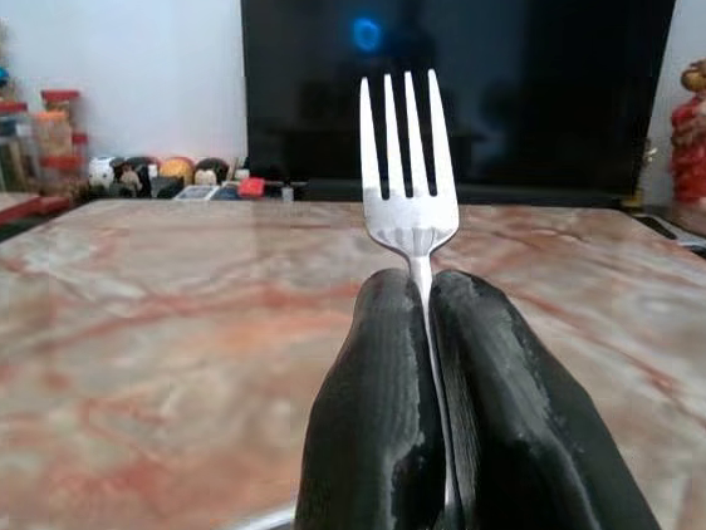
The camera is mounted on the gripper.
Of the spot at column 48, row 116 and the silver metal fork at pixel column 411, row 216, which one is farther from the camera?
spot at column 48, row 116
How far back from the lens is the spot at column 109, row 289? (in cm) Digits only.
51.7
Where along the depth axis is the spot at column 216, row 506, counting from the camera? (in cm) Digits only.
26.0
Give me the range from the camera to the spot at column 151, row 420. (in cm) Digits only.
32.5
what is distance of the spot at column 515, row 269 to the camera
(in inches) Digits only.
22.3
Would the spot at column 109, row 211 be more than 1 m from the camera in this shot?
nope
